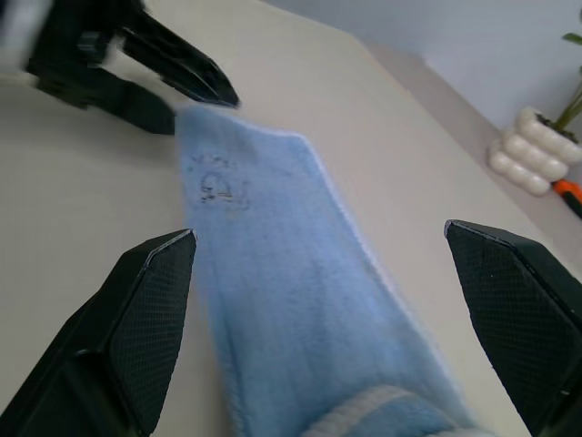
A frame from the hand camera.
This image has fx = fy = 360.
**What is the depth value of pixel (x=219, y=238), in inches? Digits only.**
8.0

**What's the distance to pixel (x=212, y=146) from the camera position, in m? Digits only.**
0.261

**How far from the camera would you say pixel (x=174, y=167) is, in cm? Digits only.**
23.1

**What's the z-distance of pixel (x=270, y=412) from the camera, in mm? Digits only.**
146

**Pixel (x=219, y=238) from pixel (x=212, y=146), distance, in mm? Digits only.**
88

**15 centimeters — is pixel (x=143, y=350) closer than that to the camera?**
yes

